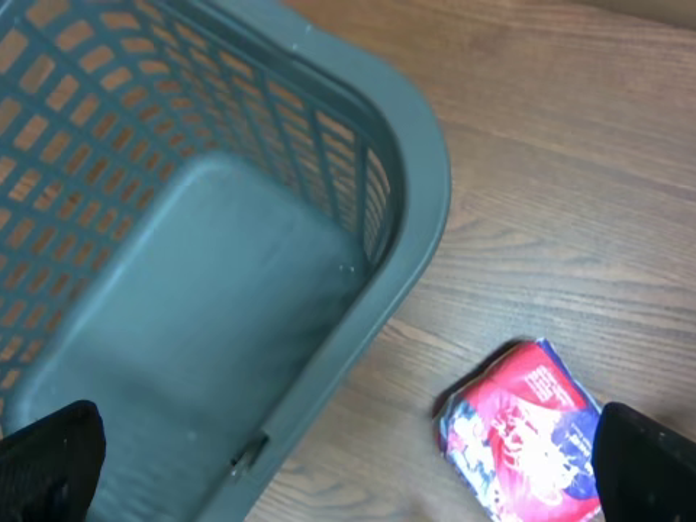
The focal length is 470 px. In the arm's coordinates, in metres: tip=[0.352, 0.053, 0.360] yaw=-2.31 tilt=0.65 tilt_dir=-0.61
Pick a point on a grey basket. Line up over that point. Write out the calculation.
Grey basket: pixel (89, 121)
Going straight down, the gripper lands at: (377, 366)
Error right in the picture ≈ -0.216 m
Error up in the picture ≈ 0.187 m
Picture right, in the arm's axes = (cos(yaw), sin(yaw)) = (cos(-2.31), sin(-2.31)) = (-0.674, -0.739)
Picture up, in the arm's axes = (-sin(yaw), cos(yaw)) = (0.739, -0.674)
Move = error right * picture right + error up * picture up = -0.216 * (-0.674, -0.739) + 0.187 * (0.739, -0.674) = (0.284, 0.034) m
Target = tip + move = (0.352, 0.053) + (0.284, 0.034) = (0.636, 0.087) m
Distance to move = sqrt(0.284^2 + 0.034^2) = 0.286 m
Lined up before moving (within 0.02 m)? 0.286 >= 0.02, so no
